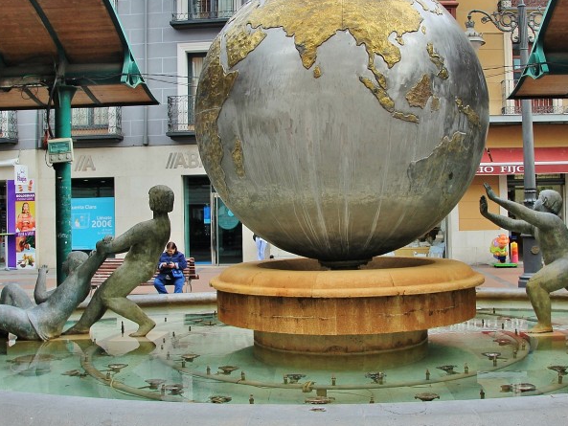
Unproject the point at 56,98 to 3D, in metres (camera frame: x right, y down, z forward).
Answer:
(-3.37, -1.71, 11.68)

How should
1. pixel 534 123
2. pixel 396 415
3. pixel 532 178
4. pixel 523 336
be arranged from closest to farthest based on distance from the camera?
pixel 396 415
pixel 523 336
pixel 532 178
pixel 534 123

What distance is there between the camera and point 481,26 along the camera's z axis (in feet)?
85.4

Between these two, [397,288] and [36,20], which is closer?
[397,288]

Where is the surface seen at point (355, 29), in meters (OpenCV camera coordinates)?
(0.48, -1.22, 5.13)

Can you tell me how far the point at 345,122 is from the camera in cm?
506

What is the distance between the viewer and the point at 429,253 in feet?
81.7

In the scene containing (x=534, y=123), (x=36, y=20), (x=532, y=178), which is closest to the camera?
(x=36, y=20)

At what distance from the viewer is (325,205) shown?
527 cm

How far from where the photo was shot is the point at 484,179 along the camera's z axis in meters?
26.5

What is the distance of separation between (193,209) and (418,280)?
21.9 metres

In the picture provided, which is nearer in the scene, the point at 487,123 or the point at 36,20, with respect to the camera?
the point at 487,123

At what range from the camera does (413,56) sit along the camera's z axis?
5.15m

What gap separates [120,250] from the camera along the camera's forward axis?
6.32 metres

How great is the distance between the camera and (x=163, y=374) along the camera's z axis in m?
5.22

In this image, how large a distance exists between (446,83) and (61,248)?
7.46m

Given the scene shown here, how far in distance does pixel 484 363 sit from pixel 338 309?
43.1 inches

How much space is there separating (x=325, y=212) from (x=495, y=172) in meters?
21.4

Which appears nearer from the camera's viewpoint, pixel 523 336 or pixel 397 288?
pixel 397 288

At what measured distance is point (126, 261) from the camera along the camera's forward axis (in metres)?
6.43

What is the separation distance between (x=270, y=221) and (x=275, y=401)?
1.51 m

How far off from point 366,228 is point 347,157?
0.57m

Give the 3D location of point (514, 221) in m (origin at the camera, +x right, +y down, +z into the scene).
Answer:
(1.93, 0.07, 6.50)
